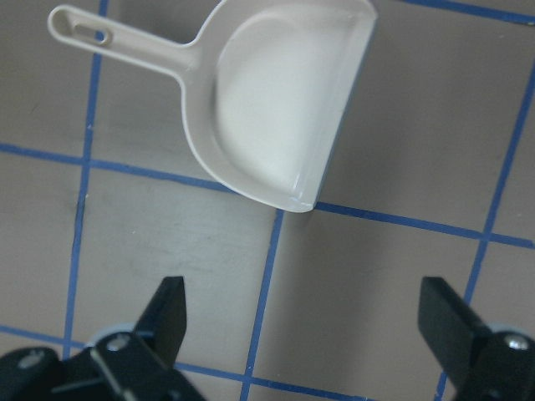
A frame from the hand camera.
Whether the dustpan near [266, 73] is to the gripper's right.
no
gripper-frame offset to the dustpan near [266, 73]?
left: 2.7 cm / up: 11.8 cm / forward: 30.1 cm
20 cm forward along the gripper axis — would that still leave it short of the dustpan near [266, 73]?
yes
